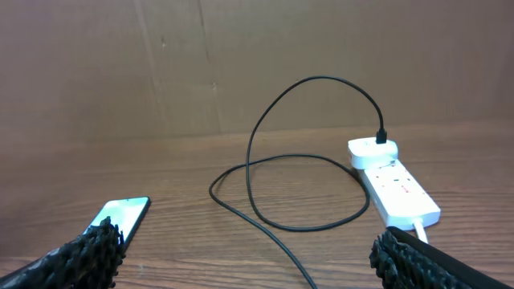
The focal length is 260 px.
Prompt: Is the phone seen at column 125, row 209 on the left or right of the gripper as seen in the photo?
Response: Left

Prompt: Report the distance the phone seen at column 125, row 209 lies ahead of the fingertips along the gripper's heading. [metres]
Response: 0.25 metres

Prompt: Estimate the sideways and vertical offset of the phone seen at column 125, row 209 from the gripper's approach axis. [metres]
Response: Left: 0.20 metres / down: 0.19 metres

